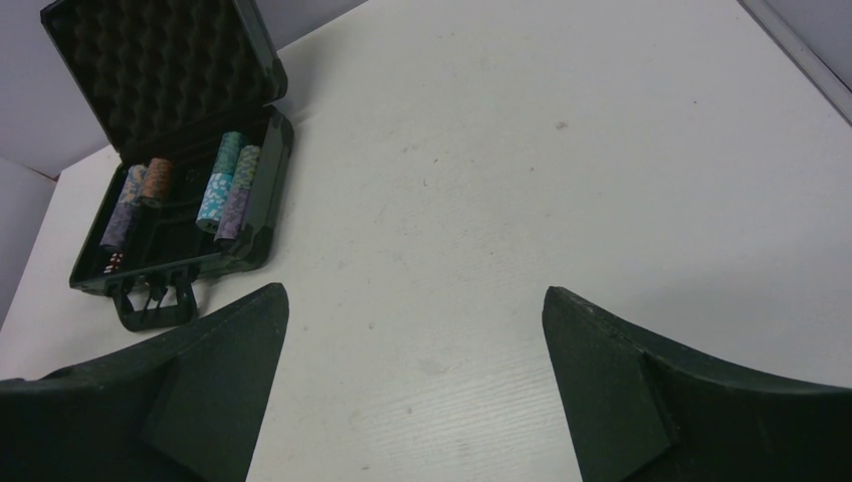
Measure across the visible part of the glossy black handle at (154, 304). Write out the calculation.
Physical size ≈ 5.2 cm
Endpoints: (151, 287), (160, 327)
Apparent size = √((160 - 151)² + (327 - 287)²) = 41 px
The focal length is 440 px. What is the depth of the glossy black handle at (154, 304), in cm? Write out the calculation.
Depth = focal length × physical size / apparent size = 440 × 5.2 / 41 = 55.8 cm
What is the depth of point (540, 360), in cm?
33.0
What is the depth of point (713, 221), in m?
0.320
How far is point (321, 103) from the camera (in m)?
0.601
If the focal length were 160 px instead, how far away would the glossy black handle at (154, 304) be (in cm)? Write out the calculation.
Depth = focal length × physical size / apparent size = 160 × 5.2 / 41 = 20.3 cm
